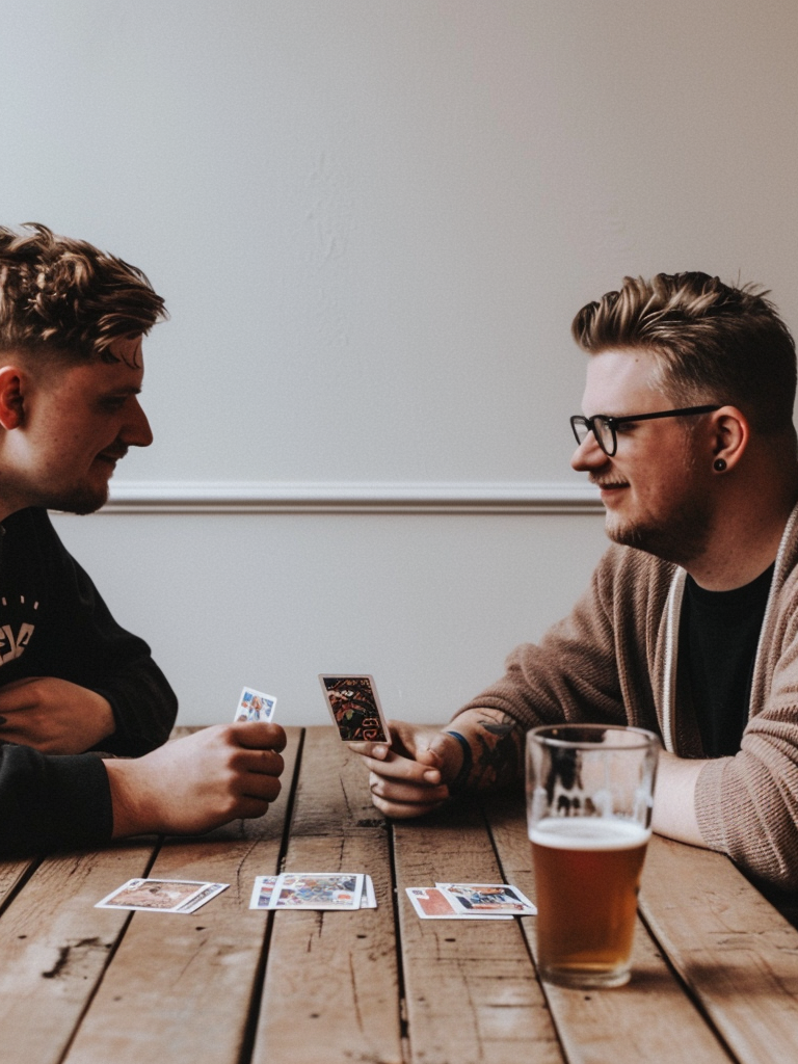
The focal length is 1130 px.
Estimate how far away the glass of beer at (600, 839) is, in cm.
96.2
